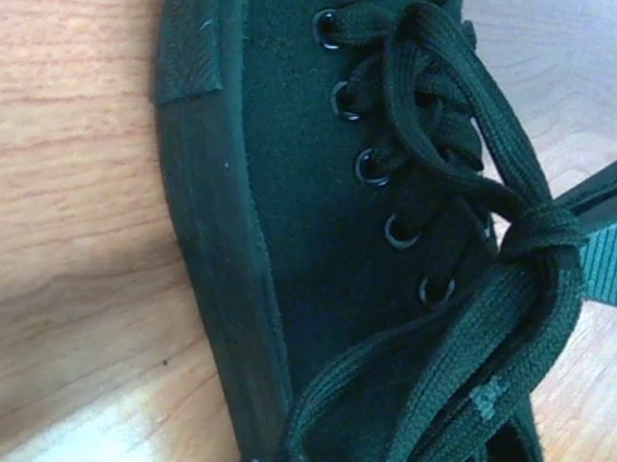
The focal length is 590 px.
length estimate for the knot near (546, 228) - 1.4 centimetres
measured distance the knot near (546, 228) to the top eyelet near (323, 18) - 6.8 centimetres
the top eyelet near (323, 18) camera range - 13.2 centimetres
